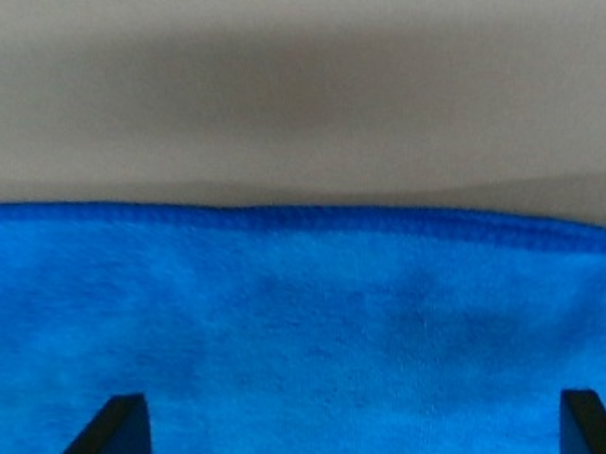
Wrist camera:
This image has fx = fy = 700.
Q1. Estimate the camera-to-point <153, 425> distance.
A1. 9.4 inches.

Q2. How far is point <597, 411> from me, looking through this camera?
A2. 5.3 inches.

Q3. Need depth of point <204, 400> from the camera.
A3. 9.1 inches.

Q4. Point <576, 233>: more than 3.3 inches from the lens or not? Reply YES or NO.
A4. YES.

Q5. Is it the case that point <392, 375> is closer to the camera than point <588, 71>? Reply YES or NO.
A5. NO.

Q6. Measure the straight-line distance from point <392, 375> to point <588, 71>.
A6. 4.2 inches.

